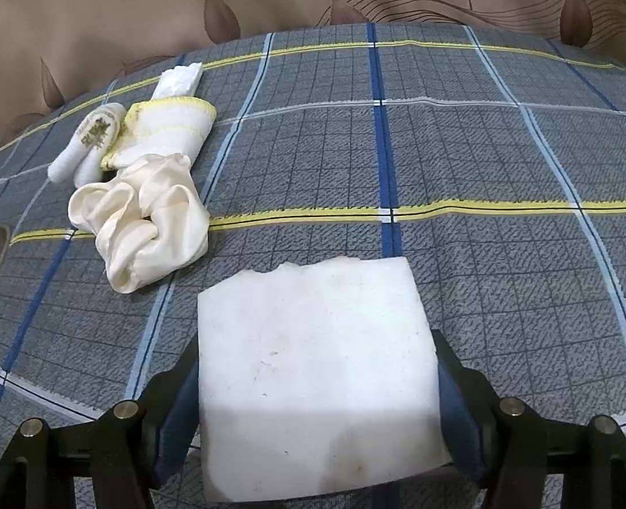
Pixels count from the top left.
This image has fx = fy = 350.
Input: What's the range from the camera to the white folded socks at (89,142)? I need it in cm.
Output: About 19.6cm.
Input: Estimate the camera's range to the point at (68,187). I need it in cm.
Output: About 24.8cm.
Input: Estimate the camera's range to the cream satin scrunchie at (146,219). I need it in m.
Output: About 0.161m.
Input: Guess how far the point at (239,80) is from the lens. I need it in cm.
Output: About 29.4cm.
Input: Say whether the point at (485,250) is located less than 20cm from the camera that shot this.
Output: Yes.
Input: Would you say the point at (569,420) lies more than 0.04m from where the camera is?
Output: Yes.
